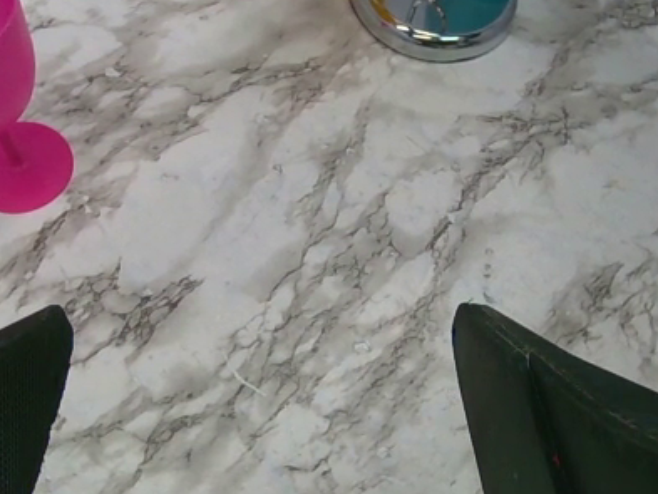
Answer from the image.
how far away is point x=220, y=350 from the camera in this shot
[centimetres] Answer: around 42.5 centimetres
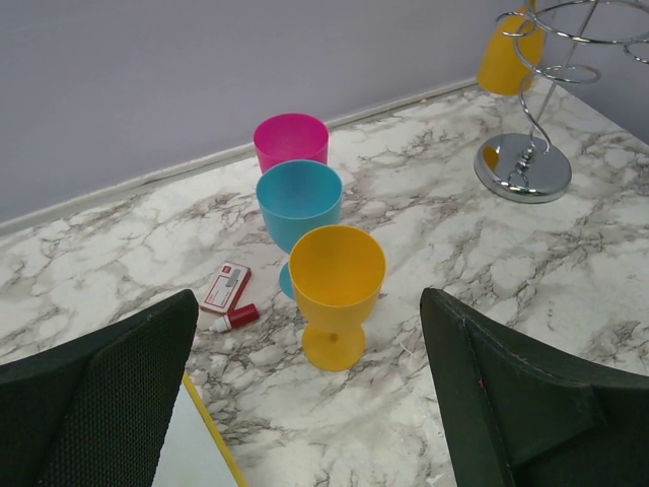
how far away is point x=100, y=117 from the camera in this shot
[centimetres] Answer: around 55.3 centimetres
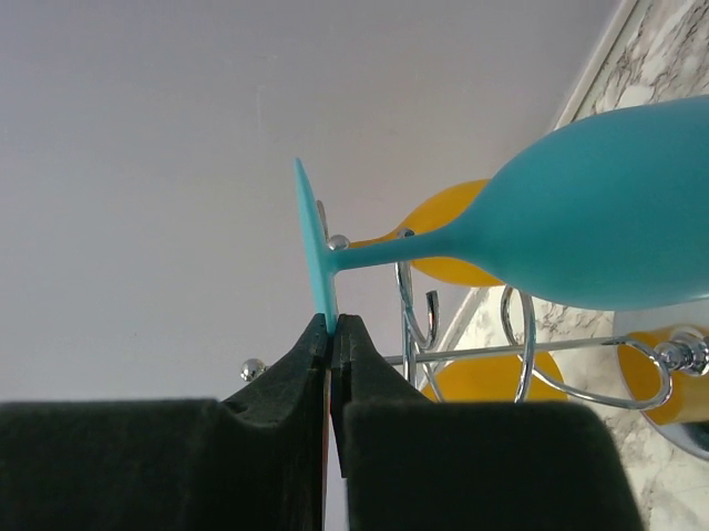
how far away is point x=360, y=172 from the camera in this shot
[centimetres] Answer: around 46.4 centimetres
